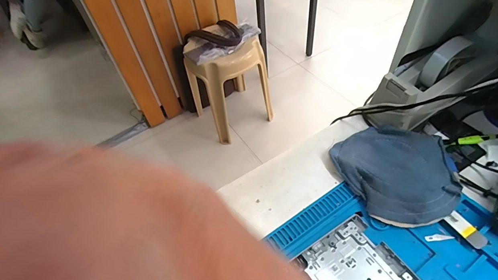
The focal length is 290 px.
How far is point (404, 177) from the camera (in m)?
0.391
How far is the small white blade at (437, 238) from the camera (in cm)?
36.1
